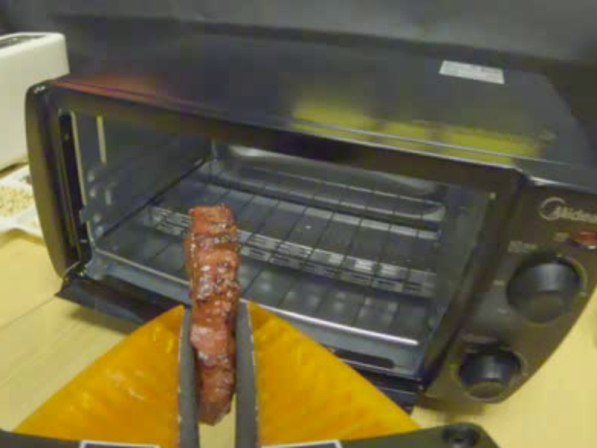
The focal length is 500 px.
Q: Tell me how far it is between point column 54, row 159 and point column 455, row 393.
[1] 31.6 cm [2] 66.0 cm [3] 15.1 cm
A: 1
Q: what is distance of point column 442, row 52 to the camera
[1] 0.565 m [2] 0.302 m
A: 1
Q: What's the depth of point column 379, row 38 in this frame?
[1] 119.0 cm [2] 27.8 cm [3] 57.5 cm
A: 3
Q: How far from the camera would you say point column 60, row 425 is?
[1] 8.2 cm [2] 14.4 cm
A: 1
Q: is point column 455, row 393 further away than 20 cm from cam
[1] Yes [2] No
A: 1
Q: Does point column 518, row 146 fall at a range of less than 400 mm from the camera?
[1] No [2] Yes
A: 2
